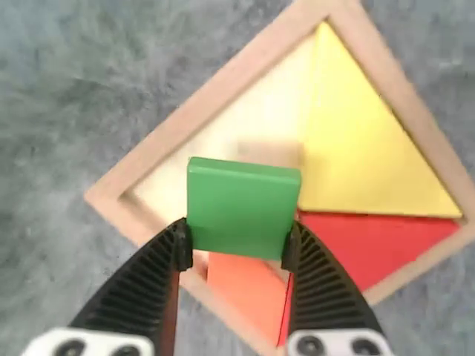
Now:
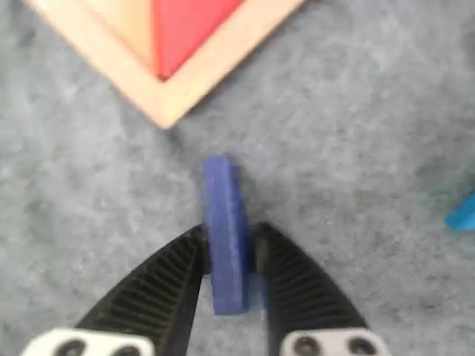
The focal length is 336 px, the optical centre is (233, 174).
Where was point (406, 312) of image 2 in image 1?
out of view
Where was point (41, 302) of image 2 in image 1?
out of view
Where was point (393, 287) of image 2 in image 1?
out of view
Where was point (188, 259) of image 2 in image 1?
on the gripper
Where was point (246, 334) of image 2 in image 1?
out of view
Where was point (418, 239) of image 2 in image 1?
out of view
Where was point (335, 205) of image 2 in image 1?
out of view
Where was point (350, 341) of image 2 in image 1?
on the gripper
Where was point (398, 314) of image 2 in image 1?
out of view
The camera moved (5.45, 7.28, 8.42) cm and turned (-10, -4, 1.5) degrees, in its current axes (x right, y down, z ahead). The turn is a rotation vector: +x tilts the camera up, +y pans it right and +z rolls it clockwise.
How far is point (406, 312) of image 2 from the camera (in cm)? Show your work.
In image 1: out of view, so can't triangulate
Depth ≈ 13.0 cm
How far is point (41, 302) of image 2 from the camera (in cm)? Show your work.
In image 1: out of view, so can't triangulate
Depth ≈ 13.7 cm
